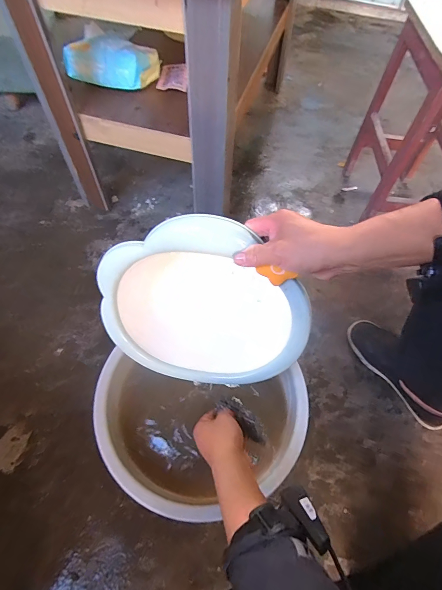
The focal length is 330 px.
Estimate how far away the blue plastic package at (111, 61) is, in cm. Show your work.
Edge pixels: (62, 48), (161, 63)
Actual span ~ 23.9 cm
Apparent span = sqrt((161 - 62)**2 + (63 - 48)**2) = 100 px
Distance from the camera = focal length * actual span / apparent span = 330 * 23.9 / 100 = 78.9 cm
